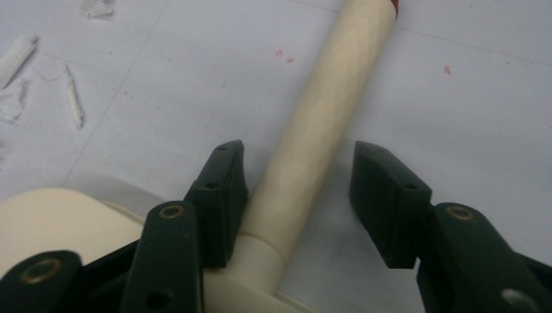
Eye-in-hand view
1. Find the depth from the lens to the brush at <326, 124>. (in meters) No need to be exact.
From where the picture was taken, the brush at <326, 124> is about 0.10 m away.
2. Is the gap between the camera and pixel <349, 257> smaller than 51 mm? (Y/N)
N
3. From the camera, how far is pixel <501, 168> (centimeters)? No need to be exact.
The camera is separated from pixel <501, 168> by 11 cm.
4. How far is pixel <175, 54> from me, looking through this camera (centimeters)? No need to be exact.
From the lens, pixel <175, 54> is about 13 cm away.
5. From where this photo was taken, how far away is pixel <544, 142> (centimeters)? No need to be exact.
The distance from the camera to pixel <544, 142> is 12 cm.
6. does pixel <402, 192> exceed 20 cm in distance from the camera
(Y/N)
N
